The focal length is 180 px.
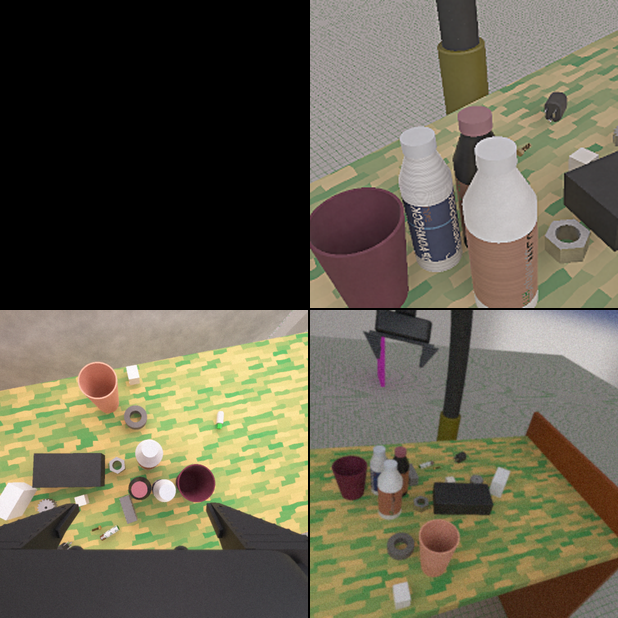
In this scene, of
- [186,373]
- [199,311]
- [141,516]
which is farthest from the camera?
[199,311]

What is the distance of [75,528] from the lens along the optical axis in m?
0.456

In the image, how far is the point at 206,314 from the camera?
1.963 feet

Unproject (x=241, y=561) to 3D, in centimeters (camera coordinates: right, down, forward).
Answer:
(2.4, 2.6, 4.8)

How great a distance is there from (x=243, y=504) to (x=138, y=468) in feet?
1.004

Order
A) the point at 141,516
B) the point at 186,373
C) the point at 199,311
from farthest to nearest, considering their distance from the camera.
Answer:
the point at 199,311, the point at 186,373, the point at 141,516

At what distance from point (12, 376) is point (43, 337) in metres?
0.242

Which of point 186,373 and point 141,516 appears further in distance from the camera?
point 186,373

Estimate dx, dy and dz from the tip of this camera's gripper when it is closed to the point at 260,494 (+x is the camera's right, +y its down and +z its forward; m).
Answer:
(0.305, 0.059, 0.384)

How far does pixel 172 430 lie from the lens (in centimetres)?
49.3

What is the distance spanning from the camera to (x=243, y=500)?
48.6 cm

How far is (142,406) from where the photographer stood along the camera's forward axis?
49.4 centimetres

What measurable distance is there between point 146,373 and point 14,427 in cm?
38.8

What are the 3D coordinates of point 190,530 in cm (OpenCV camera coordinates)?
(9.9, 17.9, 47.2)

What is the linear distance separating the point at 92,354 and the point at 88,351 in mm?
20

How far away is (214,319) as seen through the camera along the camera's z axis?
62.6cm

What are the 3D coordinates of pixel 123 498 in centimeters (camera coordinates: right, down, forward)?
(-7.5, 8.5, 43.8)

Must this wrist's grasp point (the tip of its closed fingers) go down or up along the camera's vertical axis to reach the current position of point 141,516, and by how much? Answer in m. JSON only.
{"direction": "down", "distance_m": 0.112}

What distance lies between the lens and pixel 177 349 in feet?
2.423

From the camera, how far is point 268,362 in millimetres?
527

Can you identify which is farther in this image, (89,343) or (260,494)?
(89,343)

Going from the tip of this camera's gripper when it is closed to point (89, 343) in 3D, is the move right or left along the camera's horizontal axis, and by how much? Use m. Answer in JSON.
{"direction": "left", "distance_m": 0.214}

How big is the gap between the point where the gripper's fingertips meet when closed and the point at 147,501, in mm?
373

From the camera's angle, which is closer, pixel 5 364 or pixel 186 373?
pixel 186 373

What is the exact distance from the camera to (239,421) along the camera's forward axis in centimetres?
50.6

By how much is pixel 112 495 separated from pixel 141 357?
0.593 m

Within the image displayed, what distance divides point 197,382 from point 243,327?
0.430m
